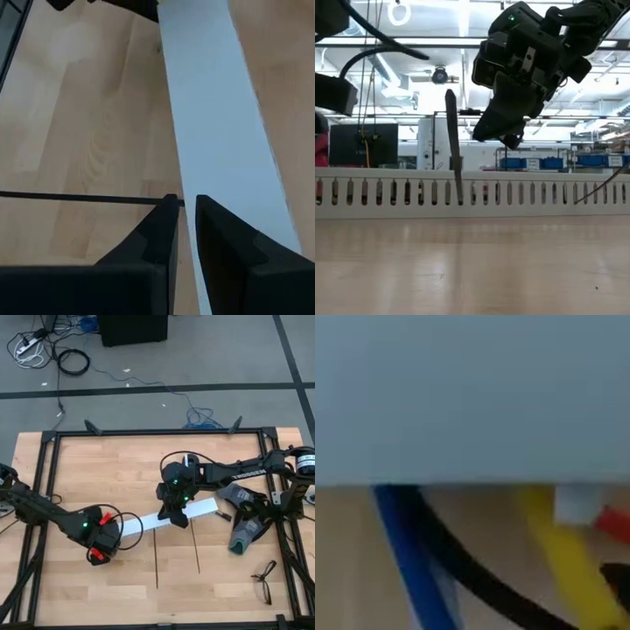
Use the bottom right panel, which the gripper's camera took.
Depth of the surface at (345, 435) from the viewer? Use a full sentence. The estimated depth of the surface at (345, 435) from the camera is 6.9 centimetres.
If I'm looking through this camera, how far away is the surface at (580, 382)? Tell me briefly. The depth at the surface at (580, 382) is 7.2 centimetres.
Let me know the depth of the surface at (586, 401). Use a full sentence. Measured from the camera, the surface at (586, 401) is 7.2 centimetres away.
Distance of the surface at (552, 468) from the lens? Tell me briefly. The depth of the surface at (552, 468) is 7.3 centimetres.
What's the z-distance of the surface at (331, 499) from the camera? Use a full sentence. The distance from the camera to the surface at (331, 499) comes out to 12.4 centimetres.
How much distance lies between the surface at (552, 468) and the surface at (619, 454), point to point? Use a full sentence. From the surface at (552, 468) to the surface at (619, 454) it is 0.7 centimetres.
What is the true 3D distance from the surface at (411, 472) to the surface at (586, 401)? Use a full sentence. The estimated distance from the surface at (586, 401) to the surface at (411, 472) is 2.1 centimetres.
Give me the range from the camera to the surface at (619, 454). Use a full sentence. The camera is separated from the surface at (619, 454) by 7.3 centimetres.
